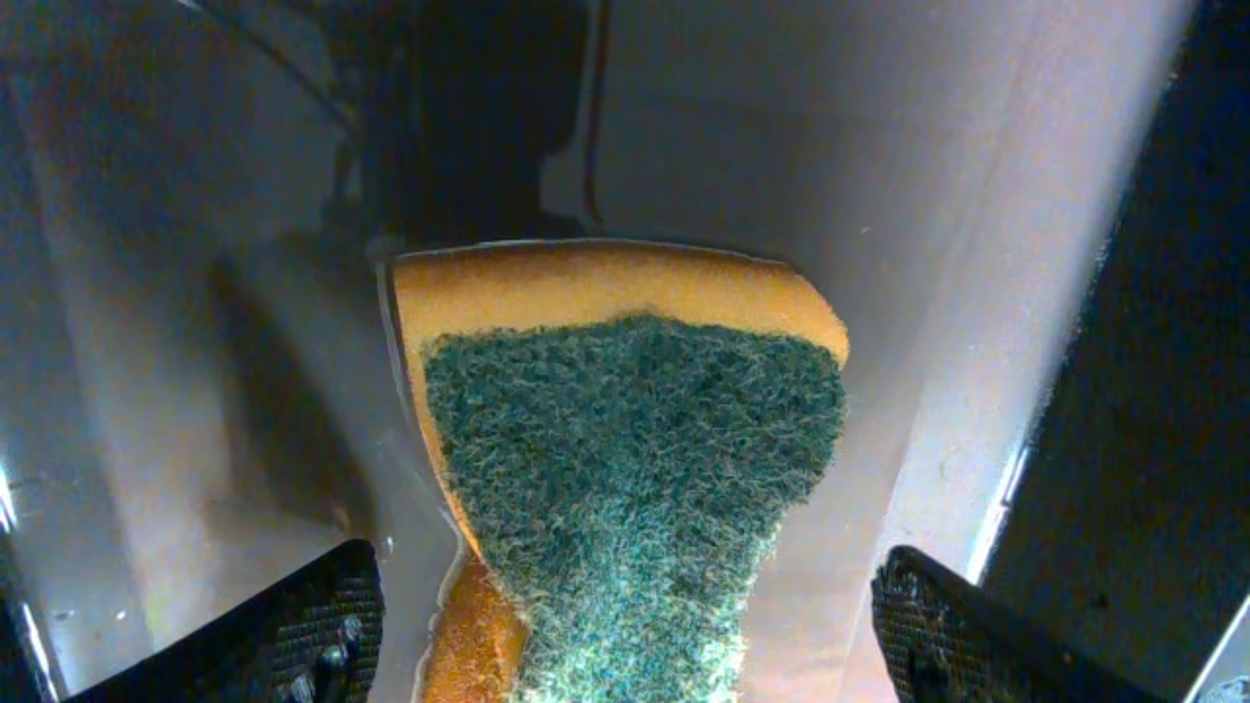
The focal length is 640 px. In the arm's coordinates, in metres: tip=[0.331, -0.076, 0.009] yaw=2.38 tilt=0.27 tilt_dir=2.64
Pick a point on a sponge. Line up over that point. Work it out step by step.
Sponge: pixel (622, 364)
Spot straight below the gripper: (625, 577)
Gap right in the image: about -0.003 m
Gap up in the image: about 0.038 m
Image right, in the arm's axes = (cos(yaw), sin(yaw)) = (cos(2.38), sin(2.38)) = (-0.724, 0.690)
Image up, in the arm's axes = (-sin(yaw), cos(yaw)) = (-0.690, -0.724)
Move = gap right * image right + gap up * image up = -0.003 * (-0.724, 0.690) + 0.038 * (-0.690, -0.724) = (-0.024, -0.030) m
New position = tip + move = (0.331, -0.076) + (-0.024, -0.030) = (0.307, -0.106) m
Length of the move = sqrt((-0.024)^2 + (-0.030)^2) = 0.038 m
Lined up before the move (within 0.02 m)? 0.038 >= 0.02, so no
